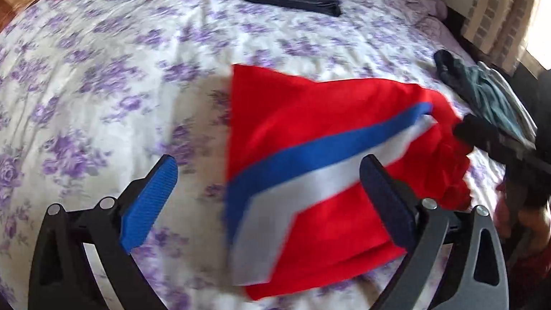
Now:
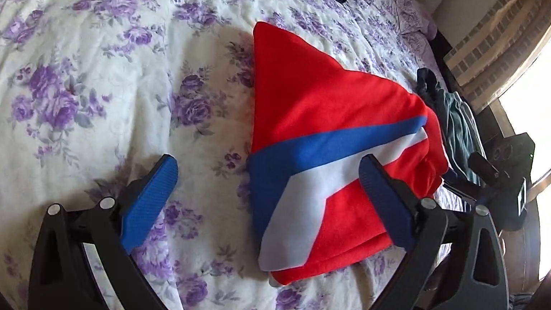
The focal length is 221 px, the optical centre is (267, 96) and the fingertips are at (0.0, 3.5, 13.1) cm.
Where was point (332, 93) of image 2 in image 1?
[297, 110]
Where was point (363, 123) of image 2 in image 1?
[343, 129]
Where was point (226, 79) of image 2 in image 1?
[208, 123]
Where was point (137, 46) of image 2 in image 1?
[130, 112]
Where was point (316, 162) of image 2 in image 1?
[282, 179]
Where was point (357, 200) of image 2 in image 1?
[348, 209]
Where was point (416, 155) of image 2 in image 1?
[425, 146]
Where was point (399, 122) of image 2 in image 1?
[393, 117]
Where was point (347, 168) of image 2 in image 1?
[326, 178]
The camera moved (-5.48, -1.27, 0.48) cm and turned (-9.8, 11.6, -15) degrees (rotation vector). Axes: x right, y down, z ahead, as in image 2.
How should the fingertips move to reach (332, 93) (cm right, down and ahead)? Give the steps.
Match in image 1: (297, 110)
Lens distortion: small
Corrected for the turn = (297, 110) rotated by (9.8, -11.6, 15) degrees = (253, 74)
Disparity in x = 253 - 332 = -79 px
Pixels from centre = 253 - 267 = -14 px
Depth = (focal length * move right - pixels from centre * move ahead) / disparity = (221 * (-5.48) - (-14) * 0.48) / (-79) = (-1211.08 - (-6.72)) / (-79) = -1204.36 / (-79) = 15.2 cm
Right of the camera = (x - centre x) * depth / focal length = (332 - 267) * 15.2 / 221 = 4.5 cm
Down from the camera = (y - centre y) * depth / focal length = (93 - 96) * 15.2 / 221 = -0.2 cm
From the fingertips = (right, down, depth) - fingertips = (4.5, -0.2, 15.2) - (0.0, 3.5, 13.1) = (4.5, -3.7, 2.1) cm
Would the fingertips close on that exact spot? no
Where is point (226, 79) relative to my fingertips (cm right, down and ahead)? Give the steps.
Match in image 1: (208, 123)
Lens distortion: small
Corrected for the turn = (208, 123) rotated by (9.8, -11.6, 15) degrees = (157, 62)
Disparity in x = 157 - 226 = -69 px
Pixels from centre = 157 - 267 = -110 px
Depth = (focal length * move right - pixels from centre * move ahead) / disparity = (221 * (-5.48) - (-110) * 0.48) / (-69) = (-1211.08 - (-52.8)) / (-69) = -1158.28 / (-69) = 16.8 cm
Right of the camera = (x - centre x) * depth / focal length = (226 - 267) * 16.8 / 221 = -3.1 cm
Down from the camera = (y - centre y) * depth / focal length = (79 - 96) * 16.8 / 221 = -1.3 cm
From the fingertips = (right, down, depth) - fingertips = (-3.1, -1.3, 16.8) - (0.0, 3.5, 13.1) = (-3.1, -4.8, 3.7) cm
Would the fingertips close on that exact spot? no
